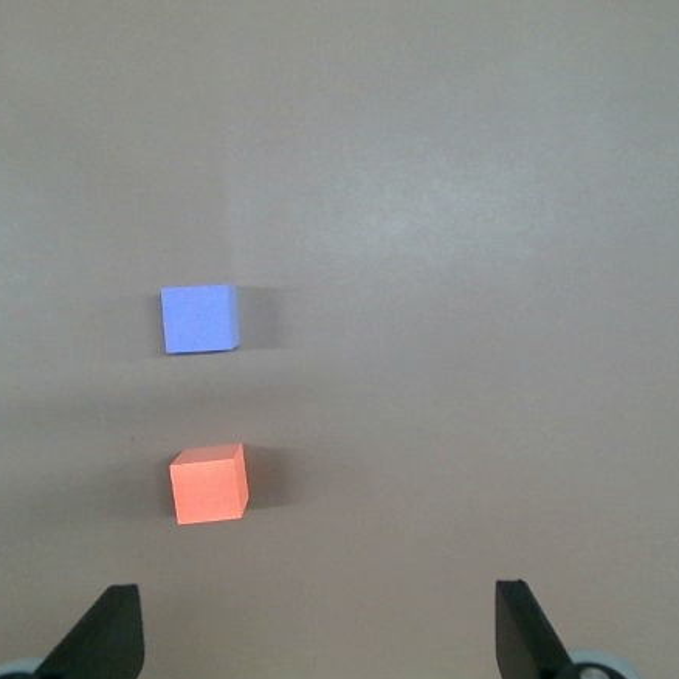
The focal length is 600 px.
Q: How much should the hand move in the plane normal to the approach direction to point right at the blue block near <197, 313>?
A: 13.4 centimeters left, then 7.0 centimeters up.
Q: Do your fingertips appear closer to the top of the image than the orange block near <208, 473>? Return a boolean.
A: False.
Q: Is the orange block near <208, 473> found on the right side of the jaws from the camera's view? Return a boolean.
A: False
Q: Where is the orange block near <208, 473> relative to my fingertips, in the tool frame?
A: 13.0 centimeters left, then 8.3 centimeters down, then 40.8 centimeters forward.
